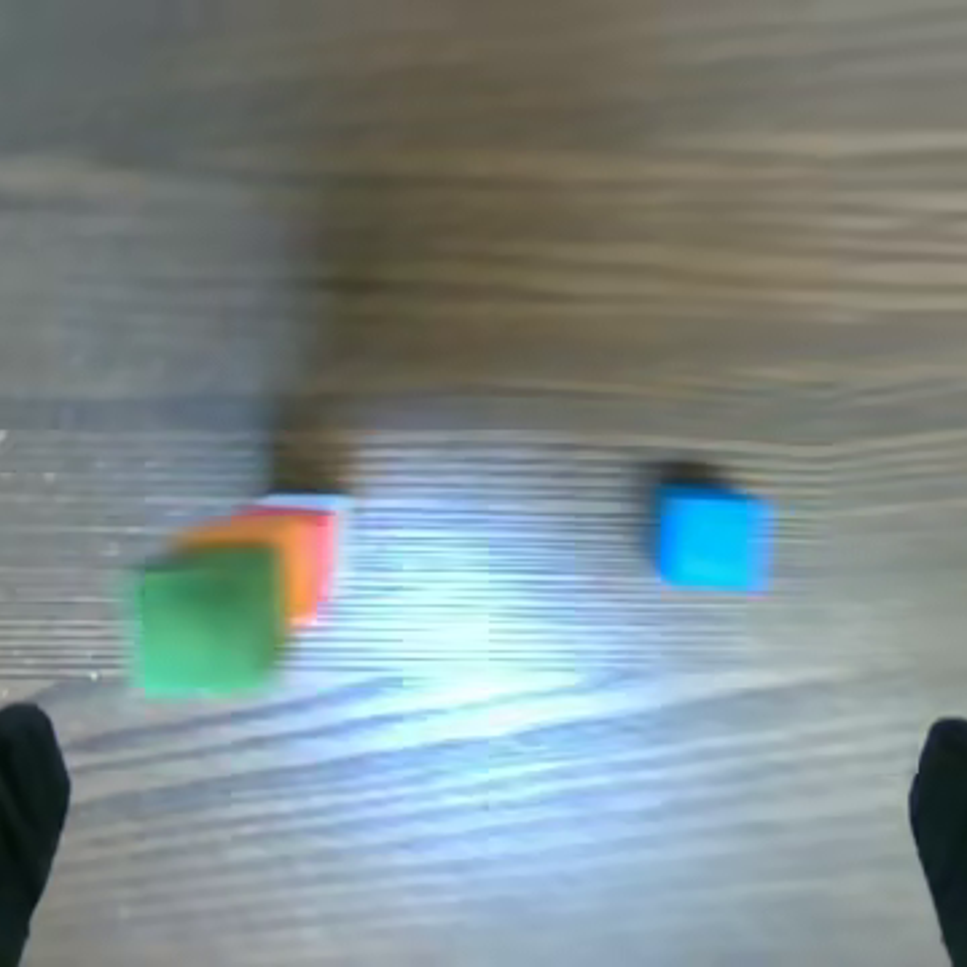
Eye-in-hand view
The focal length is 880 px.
How far should the end effector advance along its axis to be level with the blue cube at (713,538)?

13.2 centimeters.

The green cube at (208,624): still ahead of the fingertips after they advance 3 centimeters in the direction they face?

Yes.

How should I move, left or right, to get my gripper in line with the green cube at (208,624)?

Left.

Determine the left-right offset of the blue cube at (713,538) from the fingertips.

Right by 5.3 centimeters.

